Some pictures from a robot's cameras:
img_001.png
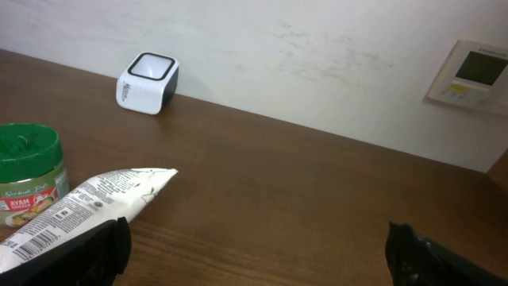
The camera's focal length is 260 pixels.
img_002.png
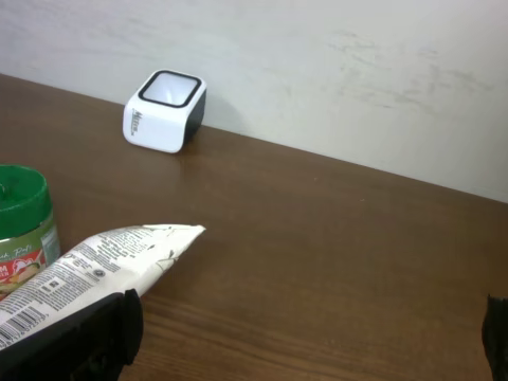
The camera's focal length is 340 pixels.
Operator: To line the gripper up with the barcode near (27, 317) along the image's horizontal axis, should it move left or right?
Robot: left
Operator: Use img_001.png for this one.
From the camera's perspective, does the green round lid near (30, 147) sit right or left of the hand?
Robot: left
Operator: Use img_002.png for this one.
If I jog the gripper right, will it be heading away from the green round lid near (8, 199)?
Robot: yep
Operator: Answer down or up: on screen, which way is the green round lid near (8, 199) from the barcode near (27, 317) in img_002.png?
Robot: up
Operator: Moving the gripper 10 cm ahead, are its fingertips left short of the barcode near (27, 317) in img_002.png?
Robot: nope
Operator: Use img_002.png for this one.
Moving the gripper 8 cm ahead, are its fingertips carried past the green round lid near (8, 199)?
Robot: nope
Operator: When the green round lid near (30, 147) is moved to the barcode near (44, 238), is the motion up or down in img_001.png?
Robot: down
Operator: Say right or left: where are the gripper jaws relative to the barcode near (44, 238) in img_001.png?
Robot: right
